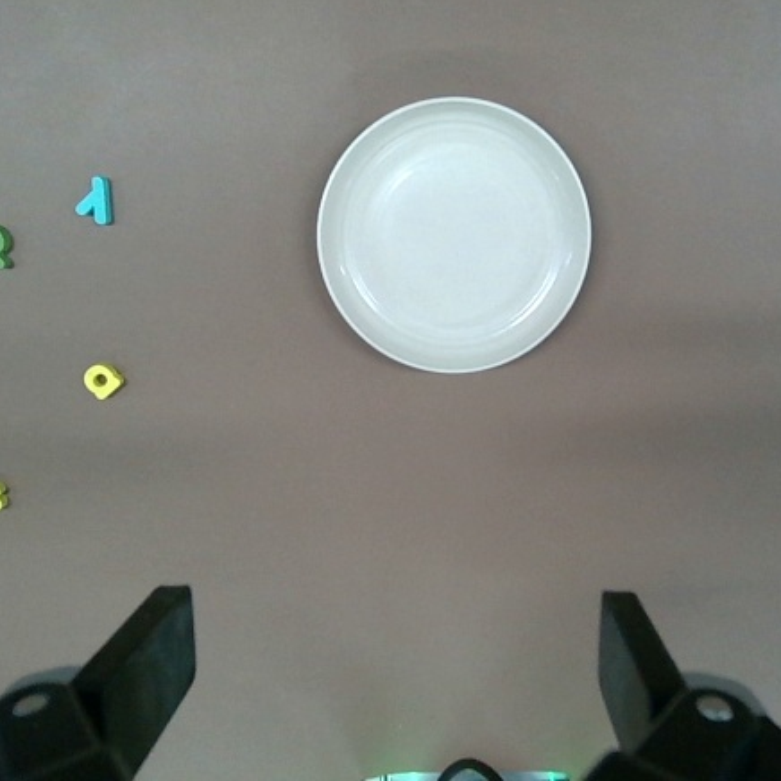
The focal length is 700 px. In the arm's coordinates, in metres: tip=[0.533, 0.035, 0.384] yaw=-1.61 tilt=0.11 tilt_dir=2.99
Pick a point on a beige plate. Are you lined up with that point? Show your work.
Beige plate: at (454, 237)
Where the gripper would land: (435, 318)
Offset right in the picture ≈ 0.015 m
Offset up in the picture ≈ 0.062 m
Picture right, in the arm's axes = (cos(yaw), sin(yaw)) = (cos(-1.61), sin(-1.61)) = (-0.039, -0.999)
Picture up, in the arm's axes = (-sin(yaw), cos(yaw)) = (0.999, -0.039)
Move = offset right × picture right + offset up × picture up = 0.015 × (-0.039, -0.999) + 0.062 × (0.999, -0.039) = (0.061, -0.017) m
Target = tip + move = (0.533, 0.035) + (0.061, -0.017) = (0.594, 0.018) m
Length of the move = √(0.061² + (-0.017)²) = 0.063 m
Lined up (within 0.02 m)? 0.063 ≥ 0.02, so no
